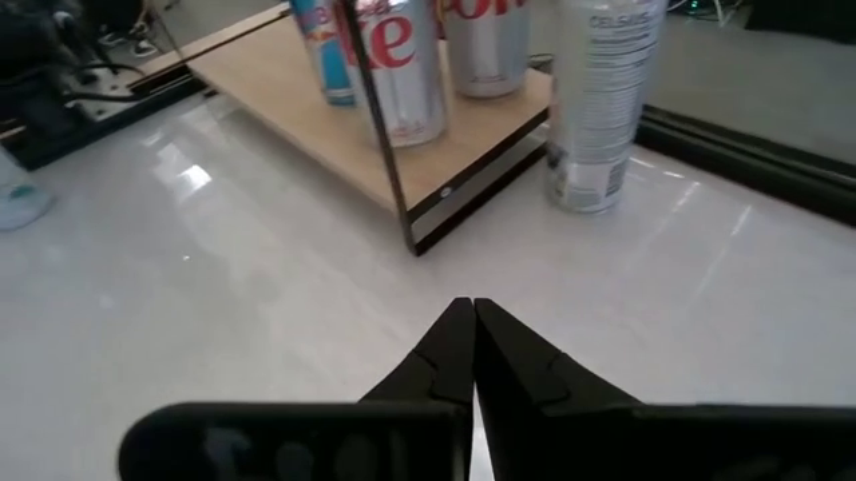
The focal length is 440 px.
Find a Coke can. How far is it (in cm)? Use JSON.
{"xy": [486, 24], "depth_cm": 32.5}
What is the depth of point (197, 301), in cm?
33.4
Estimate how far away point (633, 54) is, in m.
0.239
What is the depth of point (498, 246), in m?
0.328
